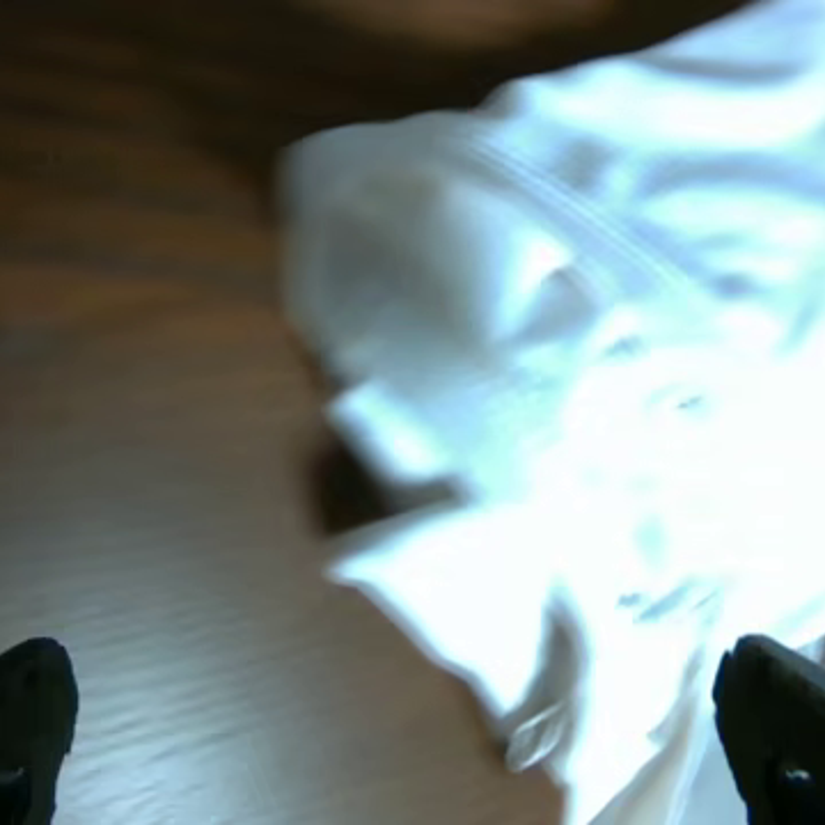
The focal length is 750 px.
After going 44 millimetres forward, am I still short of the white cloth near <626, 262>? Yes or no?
yes

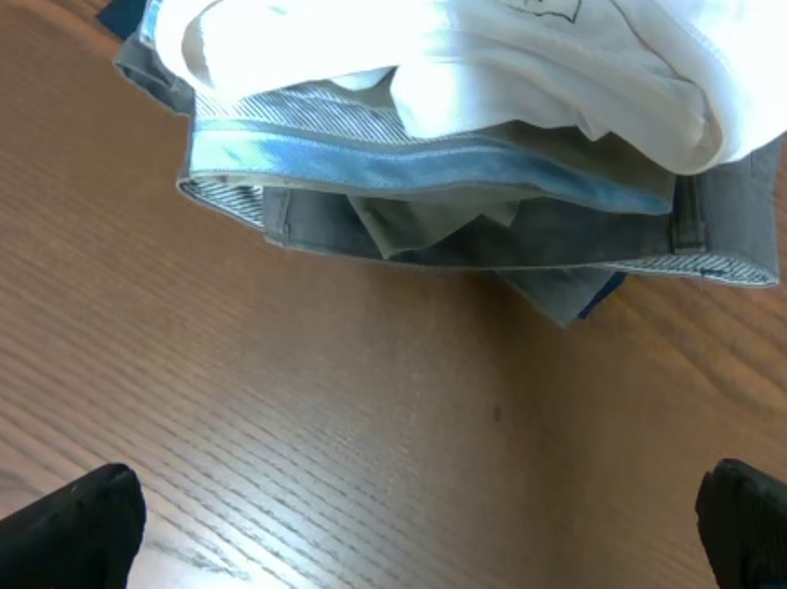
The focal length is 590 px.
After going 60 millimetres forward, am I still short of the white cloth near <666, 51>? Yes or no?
yes

